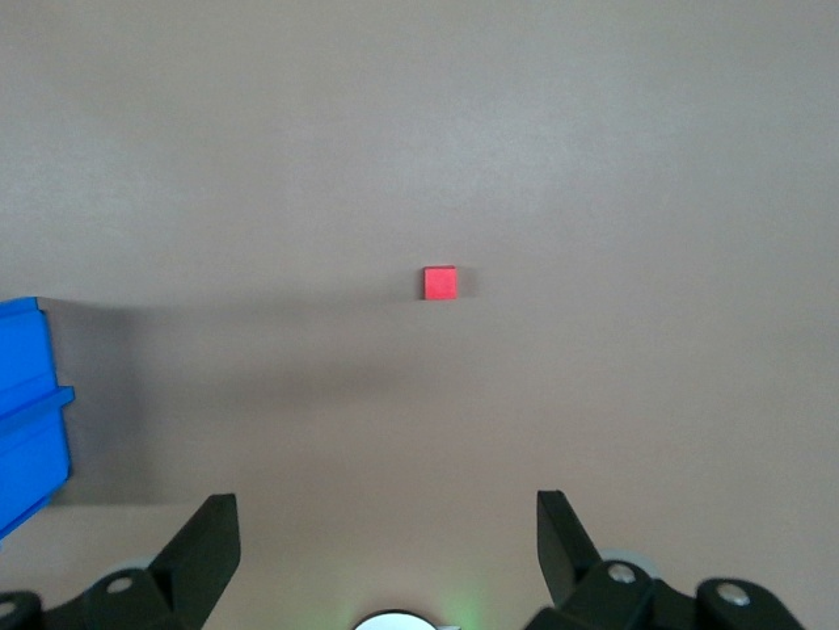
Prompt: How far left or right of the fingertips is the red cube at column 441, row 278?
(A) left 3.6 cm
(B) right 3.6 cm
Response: B

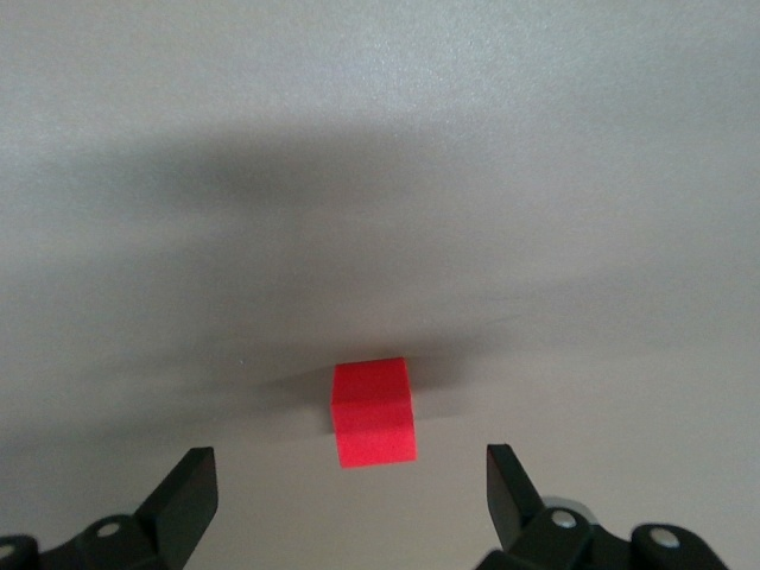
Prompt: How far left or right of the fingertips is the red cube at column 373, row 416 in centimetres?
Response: Right 0.7 cm

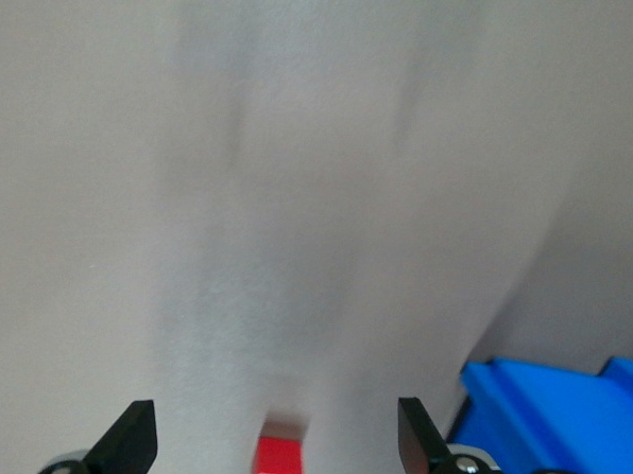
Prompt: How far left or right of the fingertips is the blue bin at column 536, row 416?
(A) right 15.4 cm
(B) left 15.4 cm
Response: A

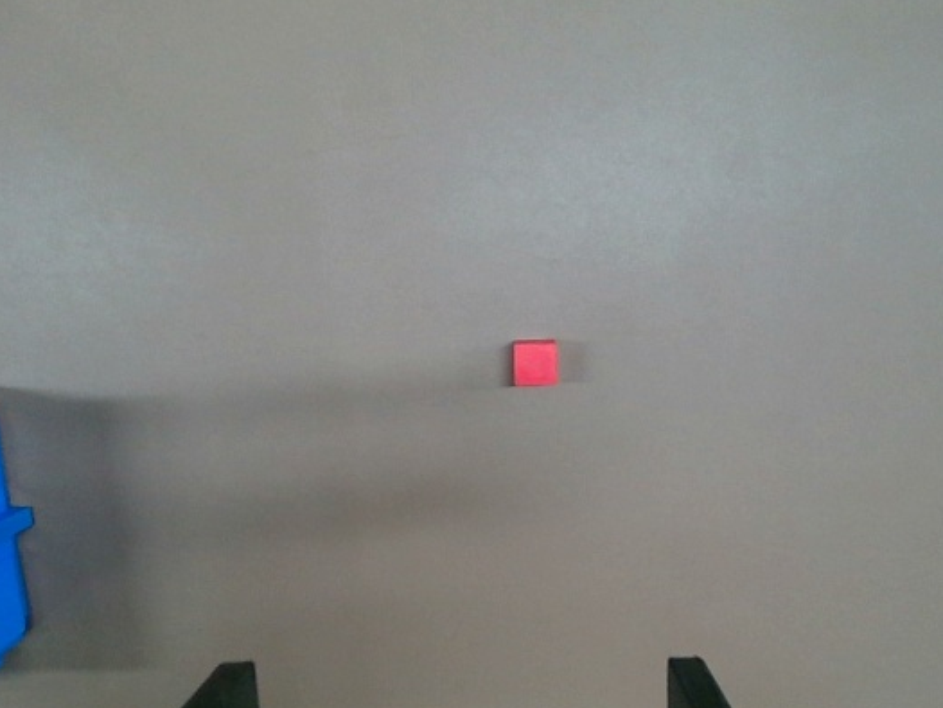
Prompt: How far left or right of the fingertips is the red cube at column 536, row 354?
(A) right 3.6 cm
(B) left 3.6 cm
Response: A

